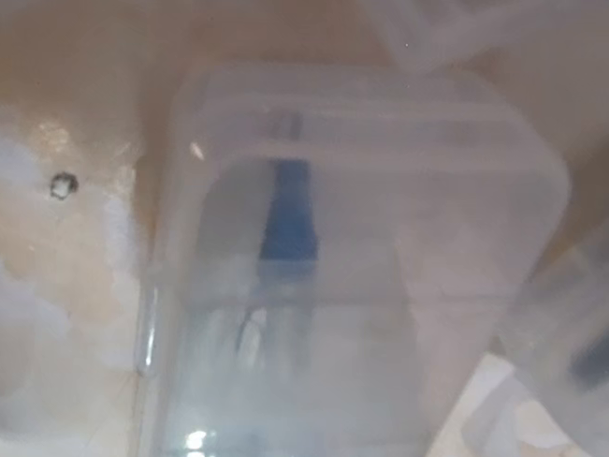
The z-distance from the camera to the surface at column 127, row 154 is 7.2 cm.
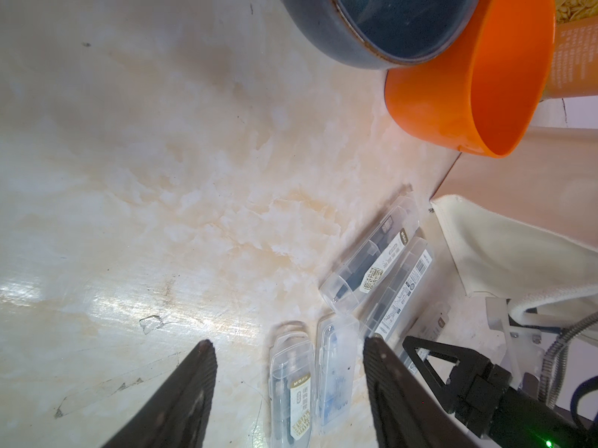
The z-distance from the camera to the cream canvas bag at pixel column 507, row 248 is 28.4 cm.
